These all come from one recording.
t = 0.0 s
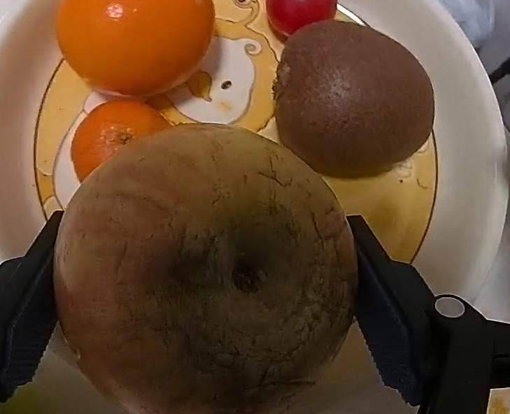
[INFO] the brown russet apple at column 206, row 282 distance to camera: 8 centimeters
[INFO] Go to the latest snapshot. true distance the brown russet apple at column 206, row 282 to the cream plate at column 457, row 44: 15 centimeters
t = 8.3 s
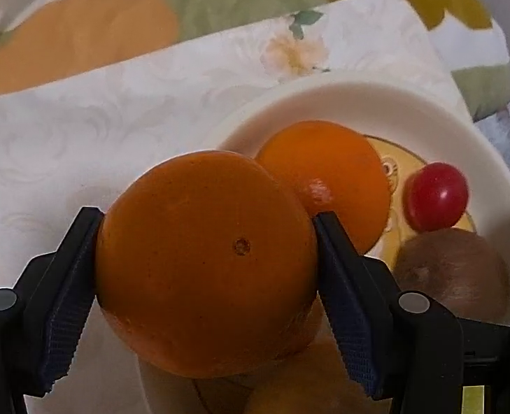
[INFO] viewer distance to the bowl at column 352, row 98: 18 centimeters
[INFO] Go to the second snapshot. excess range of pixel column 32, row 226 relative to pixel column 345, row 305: 6 centimeters
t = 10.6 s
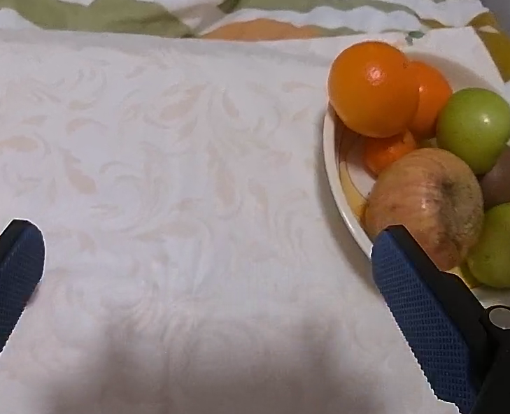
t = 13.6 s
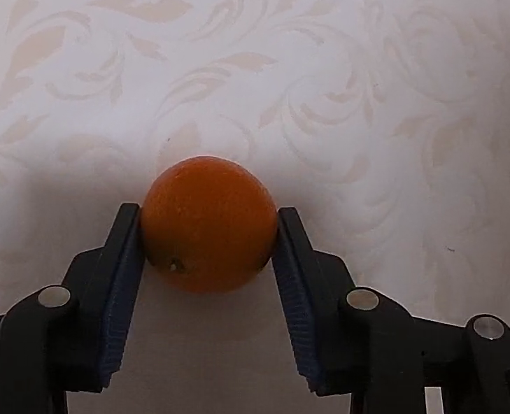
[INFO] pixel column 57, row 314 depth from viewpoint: 8 centimeters
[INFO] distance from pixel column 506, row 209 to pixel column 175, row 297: 15 centimeters
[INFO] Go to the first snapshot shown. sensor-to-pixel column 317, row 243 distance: 9 centimeters
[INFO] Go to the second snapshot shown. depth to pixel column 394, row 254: 20 centimeters
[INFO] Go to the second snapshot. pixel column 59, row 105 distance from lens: 18 centimeters
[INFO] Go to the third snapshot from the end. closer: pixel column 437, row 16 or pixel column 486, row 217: pixel column 486, row 217
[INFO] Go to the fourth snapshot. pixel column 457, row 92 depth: 18 centimeters
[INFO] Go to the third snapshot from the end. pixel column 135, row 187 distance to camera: 10 centimeters
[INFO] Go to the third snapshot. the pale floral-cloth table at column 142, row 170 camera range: 25 centimeters
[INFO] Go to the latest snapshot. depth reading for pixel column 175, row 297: 13 centimeters
